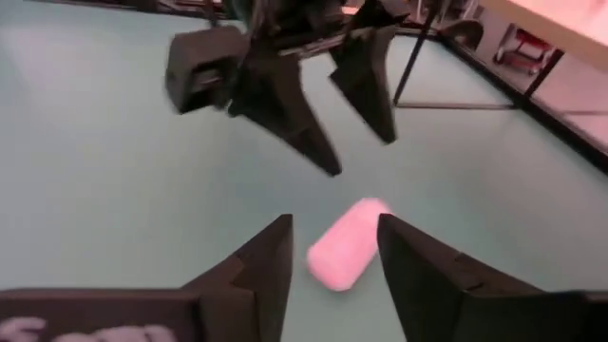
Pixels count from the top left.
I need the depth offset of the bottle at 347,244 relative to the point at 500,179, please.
about -4.8 inches
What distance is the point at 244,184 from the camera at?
about 9.8 inches
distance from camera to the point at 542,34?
about 8.0 inches
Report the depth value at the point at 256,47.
about 6.3 inches
